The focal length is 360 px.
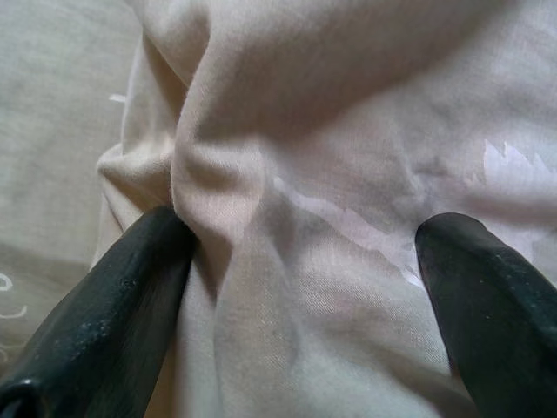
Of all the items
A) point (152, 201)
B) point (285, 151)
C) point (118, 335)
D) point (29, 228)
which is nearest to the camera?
point (118, 335)

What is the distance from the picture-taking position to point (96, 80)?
0.175 m

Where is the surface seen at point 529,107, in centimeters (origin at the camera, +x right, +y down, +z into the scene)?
(6.9, -2.8, 9.6)

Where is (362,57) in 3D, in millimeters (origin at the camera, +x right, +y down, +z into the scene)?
(18, -33, 76)

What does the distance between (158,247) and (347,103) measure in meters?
0.054

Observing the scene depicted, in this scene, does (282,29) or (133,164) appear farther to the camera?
(133,164)

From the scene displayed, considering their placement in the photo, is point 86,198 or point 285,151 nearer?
point 285,151

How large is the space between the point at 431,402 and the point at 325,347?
3.0 centimetres

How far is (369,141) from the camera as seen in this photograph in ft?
0.286

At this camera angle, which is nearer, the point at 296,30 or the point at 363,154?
the point at 296,30

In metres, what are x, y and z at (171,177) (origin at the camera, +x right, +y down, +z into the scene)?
(-0.025, -0.007, 0.081)

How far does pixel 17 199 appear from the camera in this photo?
162 millimetres

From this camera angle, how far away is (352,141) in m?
0.086

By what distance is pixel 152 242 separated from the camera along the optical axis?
72mm

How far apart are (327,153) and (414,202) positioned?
0.029m

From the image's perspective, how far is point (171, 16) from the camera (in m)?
0.072

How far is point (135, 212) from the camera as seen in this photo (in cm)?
10.6

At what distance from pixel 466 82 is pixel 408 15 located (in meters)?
0.029

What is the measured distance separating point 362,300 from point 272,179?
0.036 meters

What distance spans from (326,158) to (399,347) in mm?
49

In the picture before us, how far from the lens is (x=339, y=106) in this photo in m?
0.083

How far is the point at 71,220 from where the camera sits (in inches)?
6.62

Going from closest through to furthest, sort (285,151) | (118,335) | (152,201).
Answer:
(118,335), (285,151), (152,201)
